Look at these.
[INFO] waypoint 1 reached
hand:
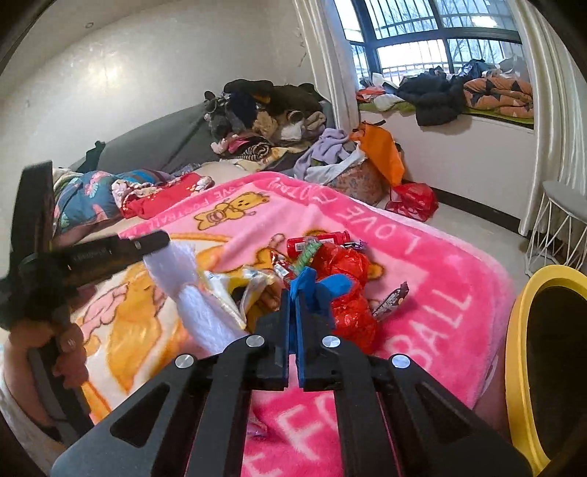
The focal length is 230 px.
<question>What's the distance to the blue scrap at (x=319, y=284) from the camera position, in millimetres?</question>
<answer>128 mm</answer>
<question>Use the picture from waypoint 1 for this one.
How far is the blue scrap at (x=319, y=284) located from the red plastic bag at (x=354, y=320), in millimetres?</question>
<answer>87 mm</answer>
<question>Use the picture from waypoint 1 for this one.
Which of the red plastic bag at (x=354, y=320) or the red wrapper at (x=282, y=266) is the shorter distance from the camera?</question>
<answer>the red plastic bag</answer>
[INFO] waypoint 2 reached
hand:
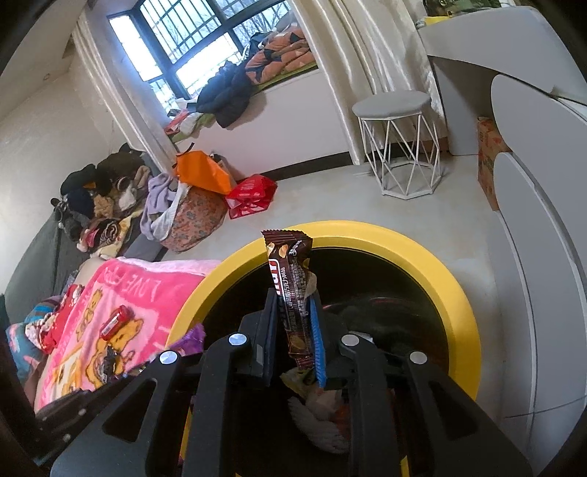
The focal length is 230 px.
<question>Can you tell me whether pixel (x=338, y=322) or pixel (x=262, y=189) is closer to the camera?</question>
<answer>pixel (x=338, y=322)</answer>
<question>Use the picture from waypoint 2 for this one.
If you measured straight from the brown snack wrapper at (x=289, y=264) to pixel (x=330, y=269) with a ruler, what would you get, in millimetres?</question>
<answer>133 mm</answer>
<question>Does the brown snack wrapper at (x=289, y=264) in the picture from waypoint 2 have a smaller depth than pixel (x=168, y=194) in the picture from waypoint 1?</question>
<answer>yes</answer>
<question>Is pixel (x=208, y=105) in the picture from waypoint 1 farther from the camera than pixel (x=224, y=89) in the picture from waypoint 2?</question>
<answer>yes</answer>
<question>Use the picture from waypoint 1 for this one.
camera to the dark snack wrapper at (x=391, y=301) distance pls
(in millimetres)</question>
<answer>204 mm</answer>
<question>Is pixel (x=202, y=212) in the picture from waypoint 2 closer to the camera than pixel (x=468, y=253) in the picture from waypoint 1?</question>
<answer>no</answer>
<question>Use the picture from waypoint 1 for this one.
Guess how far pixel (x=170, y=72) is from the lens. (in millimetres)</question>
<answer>1586 mm</answer>
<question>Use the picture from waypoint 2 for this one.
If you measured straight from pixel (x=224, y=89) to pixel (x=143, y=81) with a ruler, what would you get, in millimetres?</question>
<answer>1216 mm</answer>
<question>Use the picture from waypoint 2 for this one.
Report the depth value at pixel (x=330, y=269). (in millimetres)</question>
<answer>240 mm</answer>
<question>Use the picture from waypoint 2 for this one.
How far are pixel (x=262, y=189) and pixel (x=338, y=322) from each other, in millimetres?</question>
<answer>1416 mm</answer>
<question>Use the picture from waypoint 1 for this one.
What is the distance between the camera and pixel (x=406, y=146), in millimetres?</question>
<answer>1394 mm</answer>
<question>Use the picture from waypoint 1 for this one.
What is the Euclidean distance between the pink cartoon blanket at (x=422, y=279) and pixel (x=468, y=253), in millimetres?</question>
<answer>94 mm</answer>
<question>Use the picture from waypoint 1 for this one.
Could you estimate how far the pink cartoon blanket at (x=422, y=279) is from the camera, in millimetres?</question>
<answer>246 mm</answer>
